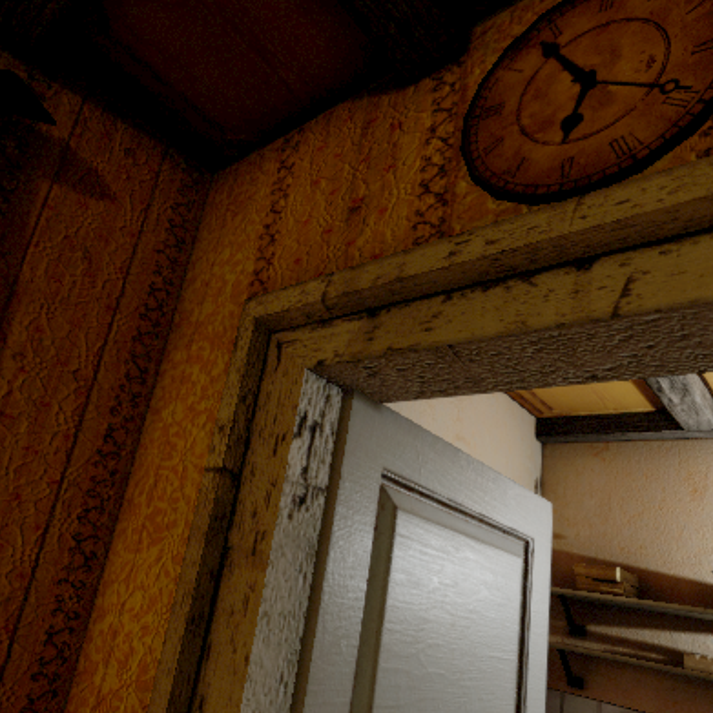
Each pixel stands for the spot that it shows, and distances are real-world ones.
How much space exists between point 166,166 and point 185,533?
110cm

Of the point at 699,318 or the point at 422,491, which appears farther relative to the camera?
the point at 422,491

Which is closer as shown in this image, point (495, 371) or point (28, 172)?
point (495, 371)

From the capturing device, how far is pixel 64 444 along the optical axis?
136 centimetres

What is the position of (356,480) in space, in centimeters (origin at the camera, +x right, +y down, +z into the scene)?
(-1, 27, 125)

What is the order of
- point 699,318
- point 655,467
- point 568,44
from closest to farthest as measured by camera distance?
point 699,318
point 568,44
point 655,467

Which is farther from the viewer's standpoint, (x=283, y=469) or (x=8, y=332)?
(x=8, y=332)

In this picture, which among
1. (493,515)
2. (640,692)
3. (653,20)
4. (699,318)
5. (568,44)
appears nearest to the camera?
(699,318)

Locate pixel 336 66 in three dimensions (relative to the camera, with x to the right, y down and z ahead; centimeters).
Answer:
(-6, -73, 151)

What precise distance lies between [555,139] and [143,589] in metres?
1.24

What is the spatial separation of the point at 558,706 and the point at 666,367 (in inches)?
110

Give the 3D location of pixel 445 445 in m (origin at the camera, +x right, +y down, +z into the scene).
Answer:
(0.22, 0.24, 1.56)

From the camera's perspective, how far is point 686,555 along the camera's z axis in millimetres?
3055

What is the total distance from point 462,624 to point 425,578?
0.70ft

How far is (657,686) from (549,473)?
3.79ft

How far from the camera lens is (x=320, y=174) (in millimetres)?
1493

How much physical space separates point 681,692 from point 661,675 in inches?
3.7

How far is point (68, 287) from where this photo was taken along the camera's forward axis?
1.43m

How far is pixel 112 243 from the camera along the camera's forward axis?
5.09ft

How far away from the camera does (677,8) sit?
1.03 m

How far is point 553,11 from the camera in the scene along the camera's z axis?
1.20 meters

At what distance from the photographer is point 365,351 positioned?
113 cm

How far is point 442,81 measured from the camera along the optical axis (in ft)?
4.38
